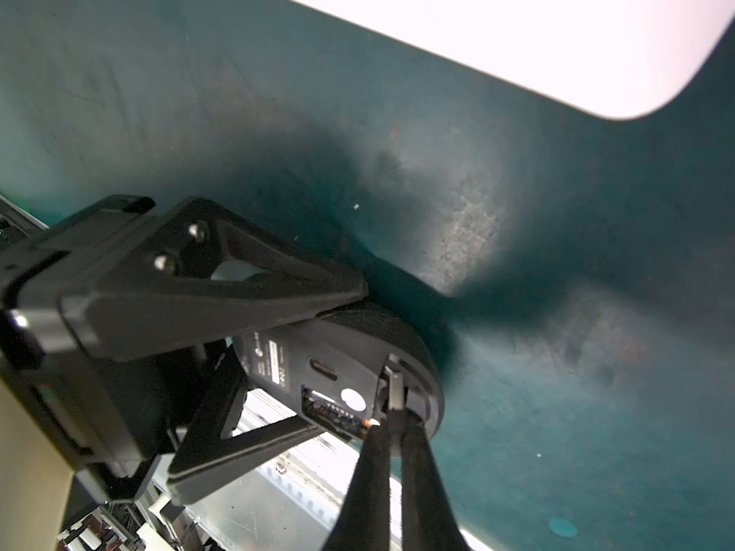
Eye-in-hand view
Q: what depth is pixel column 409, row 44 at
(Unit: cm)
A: 8.4 cm
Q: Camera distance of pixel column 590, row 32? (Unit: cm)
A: 6.3 cm
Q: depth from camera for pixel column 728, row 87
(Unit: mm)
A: 58 mm
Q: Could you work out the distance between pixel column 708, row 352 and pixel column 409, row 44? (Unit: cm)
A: 11.3 cm
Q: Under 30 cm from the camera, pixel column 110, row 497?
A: Yep
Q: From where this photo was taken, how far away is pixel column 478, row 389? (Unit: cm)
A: 12.3 cm
